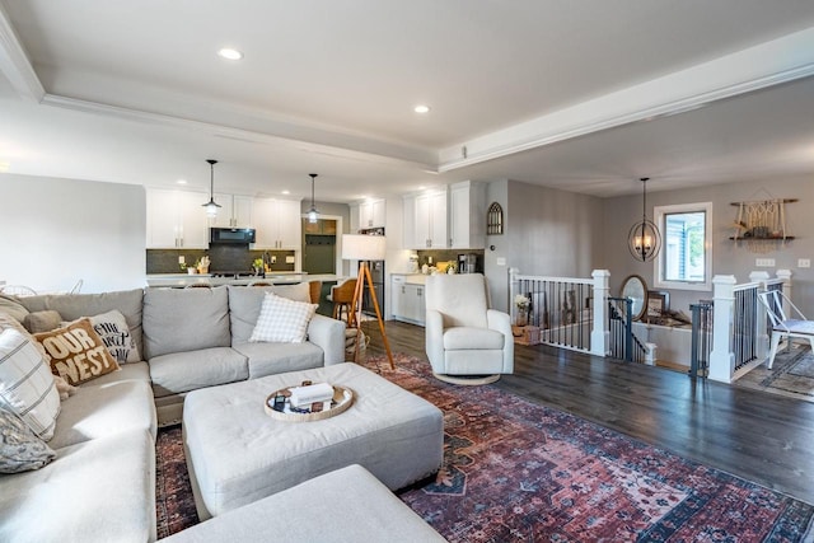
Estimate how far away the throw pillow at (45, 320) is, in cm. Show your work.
Endpoints: (24, 325), (62, 318)
Physical size ≈ 25.2 cm
Size in the image = √((62 - 24)² + (325 - 318)²) = 39 px
Focal length ≈ 400 px
Depth = focal length · physical size / size in the image = 400 · 25.2 / 39 = 258.5 cm
